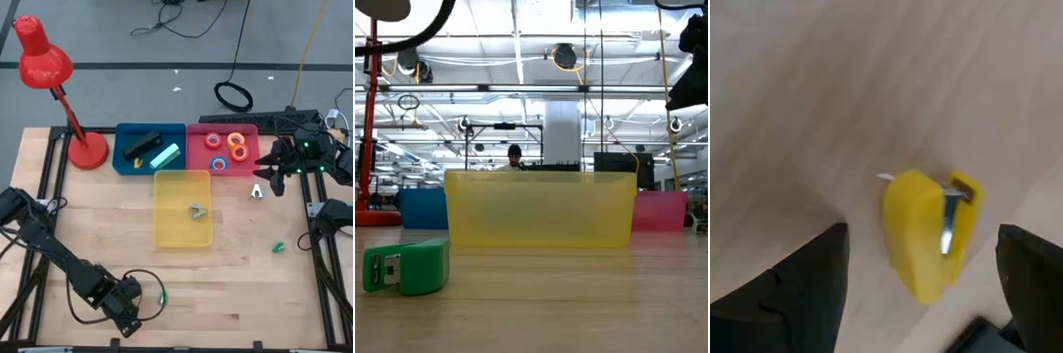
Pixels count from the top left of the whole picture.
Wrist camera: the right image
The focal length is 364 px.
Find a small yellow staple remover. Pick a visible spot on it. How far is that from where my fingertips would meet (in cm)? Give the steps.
Where the fingertips would meet: at (920, 235), depth ≈ 11.0 cm
Small yellow staple remover: at (925, 235), depth ≈ 10.1 cm
Ahead = object depth − fingertip depth = 10.1 − 11.0 = -0.9 cm
Right of the fingertips ≈ 0.1 cm
Down from the fingertips ≈ -0.1 cm
Distance = √(ahead² + right² + down²) = √((-0.9)² + 0.1² + (-0.1)²) = 0.9 cm
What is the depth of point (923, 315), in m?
0.137
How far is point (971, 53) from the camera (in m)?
0.105
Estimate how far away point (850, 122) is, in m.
0.100
